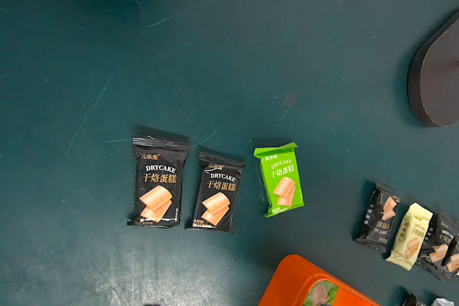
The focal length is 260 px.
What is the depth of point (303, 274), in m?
0.279
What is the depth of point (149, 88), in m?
0.245
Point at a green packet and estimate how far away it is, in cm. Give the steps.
Position in the image: (279, 167)
Opposite edges: (274, 147), (285, 210)
Size in pixels = sqrt((285 - 274)**2 + (210 - 147)**2) = 64 px
Real size ~ 6.8 cm
Distance = focal length * real size / size in pixels = 260 * 6.8 / 64 = 27.6 cm
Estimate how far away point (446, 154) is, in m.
0.405
